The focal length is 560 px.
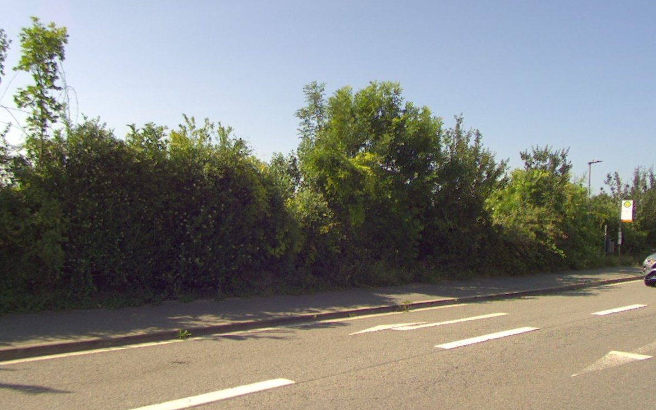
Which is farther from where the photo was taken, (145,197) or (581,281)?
(581,281)

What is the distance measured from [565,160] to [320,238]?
15.9m

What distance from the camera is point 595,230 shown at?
2799 centimetres

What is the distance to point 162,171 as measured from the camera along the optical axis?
36.9ft

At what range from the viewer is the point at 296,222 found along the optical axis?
13860mm

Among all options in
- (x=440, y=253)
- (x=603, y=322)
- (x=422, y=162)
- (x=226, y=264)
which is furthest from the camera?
(x=440, y=253)

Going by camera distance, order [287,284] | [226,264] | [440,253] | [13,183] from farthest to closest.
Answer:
1. [440,253]
2. [287,284]
3. [226,264]
4. [13,183]

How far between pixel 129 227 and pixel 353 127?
820 centimetres

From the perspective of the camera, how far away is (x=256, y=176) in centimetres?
1259

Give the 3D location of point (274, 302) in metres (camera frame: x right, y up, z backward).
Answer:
(-1.16, -1.99, -11.72)

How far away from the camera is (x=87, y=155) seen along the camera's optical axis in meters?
10.0

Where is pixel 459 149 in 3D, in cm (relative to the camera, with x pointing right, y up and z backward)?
(432, 174, -1927)

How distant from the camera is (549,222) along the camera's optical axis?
24.1 meters

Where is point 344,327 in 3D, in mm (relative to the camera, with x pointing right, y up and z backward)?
(271, -2054, -9691)

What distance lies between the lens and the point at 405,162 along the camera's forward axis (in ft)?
57.1

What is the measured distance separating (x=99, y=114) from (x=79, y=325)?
4101 mm

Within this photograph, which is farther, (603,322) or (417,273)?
(417,273)

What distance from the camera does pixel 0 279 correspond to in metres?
9.32

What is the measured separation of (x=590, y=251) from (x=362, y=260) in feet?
53.1

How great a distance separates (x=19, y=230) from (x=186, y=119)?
7.57m

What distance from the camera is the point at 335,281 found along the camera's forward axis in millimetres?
14974

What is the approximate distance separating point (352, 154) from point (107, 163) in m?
7.32

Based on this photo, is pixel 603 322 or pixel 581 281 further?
pixel 581 281
